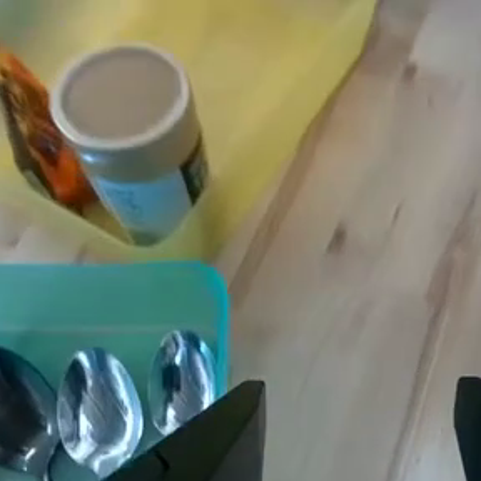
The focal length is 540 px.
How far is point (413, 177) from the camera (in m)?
0.35
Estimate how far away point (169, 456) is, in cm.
7.2
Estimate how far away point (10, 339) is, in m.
0.30
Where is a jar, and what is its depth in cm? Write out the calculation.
Pixel: (132, 141)
Opposite edges: (84, 171), (195, 109)
Span in pixels = sqrt((195 - 84)**2 + (171 - 109)**2) = 127 px
True span ~ 5.4 cm
Distance from the camera = focal length * true span / span in pixels = 540 * 5.4 / 127 = 23.0 cm
